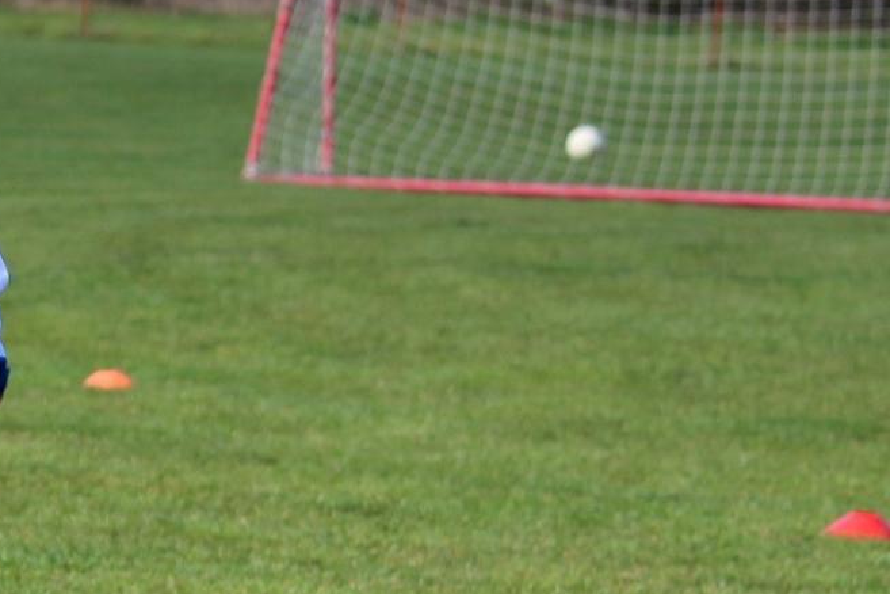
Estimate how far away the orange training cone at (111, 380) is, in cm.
2095.3
